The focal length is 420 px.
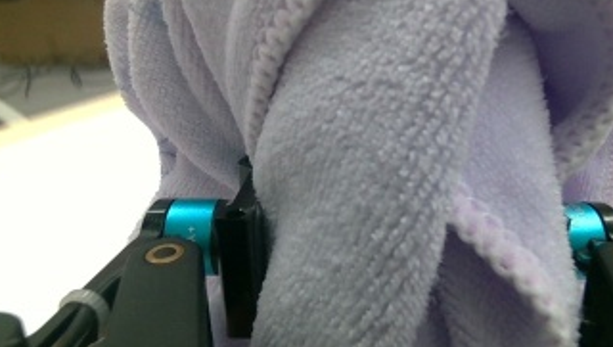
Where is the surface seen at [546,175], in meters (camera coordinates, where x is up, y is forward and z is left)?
(0.000, 0.063, -0.038)

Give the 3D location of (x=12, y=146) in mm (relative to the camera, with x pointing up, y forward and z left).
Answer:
(21, 334, 227)

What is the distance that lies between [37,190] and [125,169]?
0.055 m

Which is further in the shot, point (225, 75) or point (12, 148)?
point (12, 148)

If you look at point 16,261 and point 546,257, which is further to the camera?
point 16,261

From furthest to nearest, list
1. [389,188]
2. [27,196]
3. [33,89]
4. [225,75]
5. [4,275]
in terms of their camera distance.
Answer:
[33,89], [27,196], [4,275], [225,75], [389,188]

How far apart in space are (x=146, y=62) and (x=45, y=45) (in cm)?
227.6

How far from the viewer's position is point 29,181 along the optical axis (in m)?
0.293

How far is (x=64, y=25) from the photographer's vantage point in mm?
1927

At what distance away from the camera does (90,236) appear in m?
0.254

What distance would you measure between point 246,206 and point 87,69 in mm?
2288

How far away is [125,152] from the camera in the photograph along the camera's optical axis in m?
0.332

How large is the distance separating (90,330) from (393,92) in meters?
0.059

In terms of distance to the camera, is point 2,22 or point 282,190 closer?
point 282,190

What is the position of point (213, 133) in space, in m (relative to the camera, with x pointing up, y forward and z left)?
(0.009, 0.097, 0.021)

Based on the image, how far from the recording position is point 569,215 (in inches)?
3.18

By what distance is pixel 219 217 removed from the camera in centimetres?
7.9

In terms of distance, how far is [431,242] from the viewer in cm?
5.5

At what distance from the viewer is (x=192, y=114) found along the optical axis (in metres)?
0.095

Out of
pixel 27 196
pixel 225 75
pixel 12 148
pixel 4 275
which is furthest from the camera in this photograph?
pixel 12 148

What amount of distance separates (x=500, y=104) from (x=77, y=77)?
2225mm

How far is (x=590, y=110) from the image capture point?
68mm

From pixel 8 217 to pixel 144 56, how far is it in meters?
0.232
